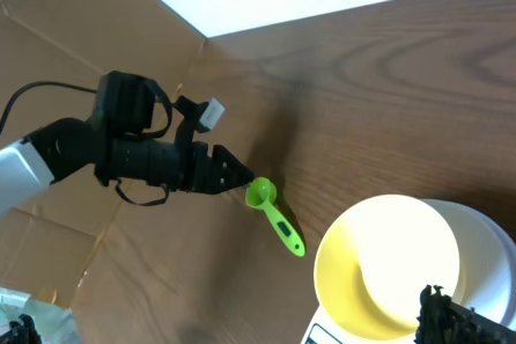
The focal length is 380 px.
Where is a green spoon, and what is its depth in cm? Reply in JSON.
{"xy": [260, 191], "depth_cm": 54.1}
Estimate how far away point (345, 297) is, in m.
0.335
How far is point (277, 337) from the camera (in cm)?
44.9
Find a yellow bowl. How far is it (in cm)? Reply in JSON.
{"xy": [387, 254], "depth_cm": 33.5}
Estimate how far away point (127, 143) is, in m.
0.458
